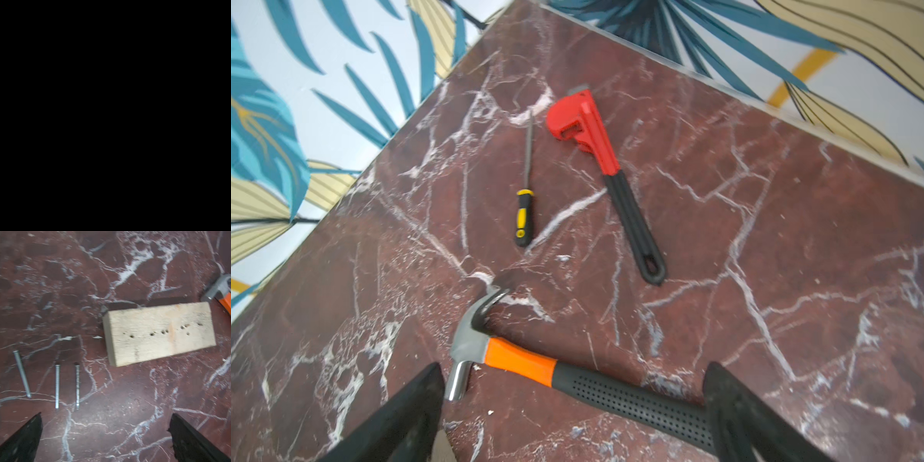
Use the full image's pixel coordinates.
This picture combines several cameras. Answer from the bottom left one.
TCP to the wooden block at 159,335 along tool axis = 5.4 inches
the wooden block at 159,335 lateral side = right
